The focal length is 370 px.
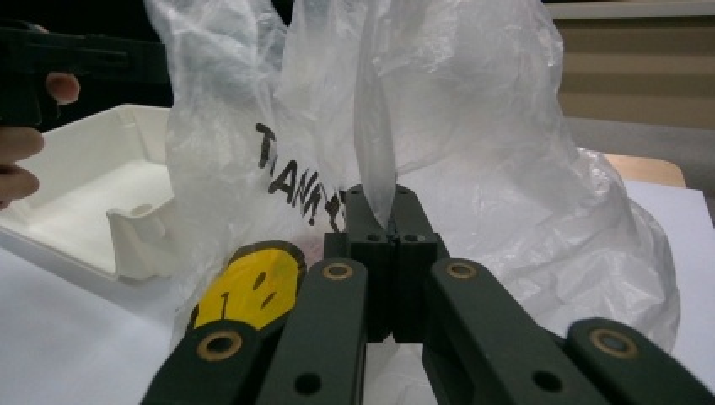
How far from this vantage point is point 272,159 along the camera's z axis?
0.459 feet

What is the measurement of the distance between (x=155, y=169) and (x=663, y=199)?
60.8 cm

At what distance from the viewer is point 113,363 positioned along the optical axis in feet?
0.837

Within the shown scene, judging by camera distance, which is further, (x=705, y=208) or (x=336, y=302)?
(x=705, y=208)

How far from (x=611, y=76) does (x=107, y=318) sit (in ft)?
5.062

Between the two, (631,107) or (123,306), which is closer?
(123,306)

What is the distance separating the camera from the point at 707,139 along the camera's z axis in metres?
1.813

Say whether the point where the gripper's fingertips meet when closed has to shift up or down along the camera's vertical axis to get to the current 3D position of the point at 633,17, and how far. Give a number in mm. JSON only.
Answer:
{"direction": "up", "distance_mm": 595}

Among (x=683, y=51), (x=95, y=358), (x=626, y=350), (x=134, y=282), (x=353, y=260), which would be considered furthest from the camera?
(x=683, y=51)

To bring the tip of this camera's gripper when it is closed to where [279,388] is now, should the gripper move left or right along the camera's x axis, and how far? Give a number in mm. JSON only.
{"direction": "left", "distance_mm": 19}

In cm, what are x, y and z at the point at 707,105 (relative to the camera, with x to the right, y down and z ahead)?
(113.5, -31.7, 117.6)

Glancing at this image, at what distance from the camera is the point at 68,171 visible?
459 millimetres

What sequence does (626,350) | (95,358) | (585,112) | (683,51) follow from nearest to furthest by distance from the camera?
(626,350) < (95,358) < (683,51) < (585,112)

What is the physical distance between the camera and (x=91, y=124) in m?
0.478

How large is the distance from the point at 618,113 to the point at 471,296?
1578 millimetres

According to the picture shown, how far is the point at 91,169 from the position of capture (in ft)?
1.590

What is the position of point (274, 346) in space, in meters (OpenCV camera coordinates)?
(-0.014, 0.025, 0.063)

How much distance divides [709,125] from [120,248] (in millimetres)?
1658

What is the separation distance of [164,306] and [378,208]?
0.264 meters

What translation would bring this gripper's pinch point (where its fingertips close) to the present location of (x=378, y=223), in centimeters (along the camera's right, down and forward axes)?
(-0.3, -0.3, -1.7)

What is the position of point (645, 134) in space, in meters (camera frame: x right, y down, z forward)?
(1.538, -0.369, 1.929)

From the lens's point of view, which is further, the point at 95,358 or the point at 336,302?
the point at 95,358

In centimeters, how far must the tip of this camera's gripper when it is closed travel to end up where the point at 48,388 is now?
27.8

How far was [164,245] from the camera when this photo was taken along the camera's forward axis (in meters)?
0.293

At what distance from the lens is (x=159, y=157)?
1.730 feet

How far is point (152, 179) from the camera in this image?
49.7cm

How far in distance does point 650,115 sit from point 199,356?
1.631 m
